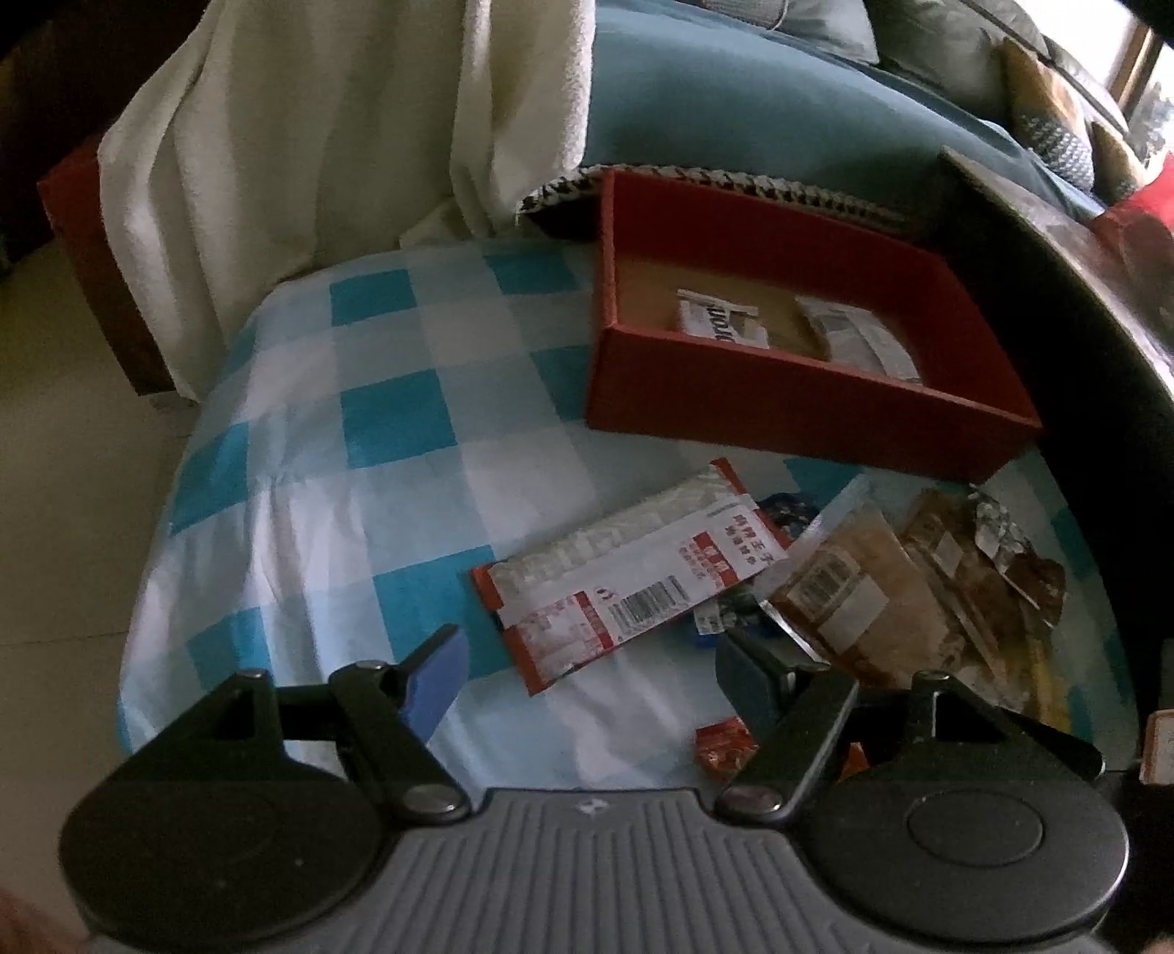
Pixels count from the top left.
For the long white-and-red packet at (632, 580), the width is five centimetres.
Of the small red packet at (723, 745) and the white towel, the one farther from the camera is the white towel.
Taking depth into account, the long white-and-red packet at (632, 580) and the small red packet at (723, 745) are eight centimetres apart.
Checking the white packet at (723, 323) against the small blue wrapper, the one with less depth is the small blue wrapper.
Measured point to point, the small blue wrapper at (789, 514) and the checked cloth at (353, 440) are twenty-two centimetres apart.
